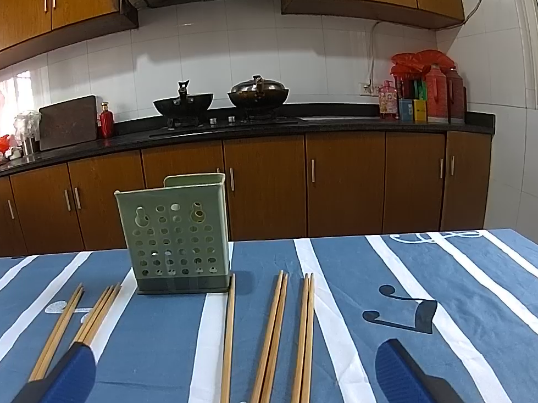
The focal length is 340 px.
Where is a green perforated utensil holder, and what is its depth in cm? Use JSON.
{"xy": [176, 224], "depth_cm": 40.0}
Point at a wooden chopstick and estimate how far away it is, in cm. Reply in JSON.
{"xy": [231, 301], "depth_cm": 40.5}
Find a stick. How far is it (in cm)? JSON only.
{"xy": [270, 323], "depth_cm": 35.5}
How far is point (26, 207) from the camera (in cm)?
151.5
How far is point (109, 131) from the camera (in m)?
1.860
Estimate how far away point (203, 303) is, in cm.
41.5
